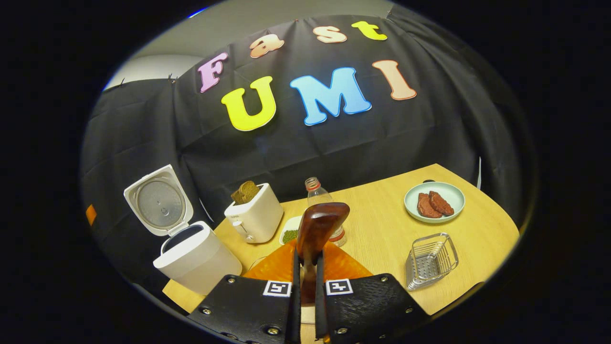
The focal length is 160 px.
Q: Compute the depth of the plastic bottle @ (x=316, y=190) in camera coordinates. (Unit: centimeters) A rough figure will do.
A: 33 cm
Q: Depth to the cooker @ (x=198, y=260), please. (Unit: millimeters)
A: 231 mm
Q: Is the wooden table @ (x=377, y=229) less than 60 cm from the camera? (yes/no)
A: yes
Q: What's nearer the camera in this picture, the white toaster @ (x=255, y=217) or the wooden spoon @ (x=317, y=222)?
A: the wooden spoon
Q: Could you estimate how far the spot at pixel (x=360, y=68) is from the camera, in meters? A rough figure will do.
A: 0.58 m
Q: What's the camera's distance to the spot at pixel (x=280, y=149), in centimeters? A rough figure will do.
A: 78 cm
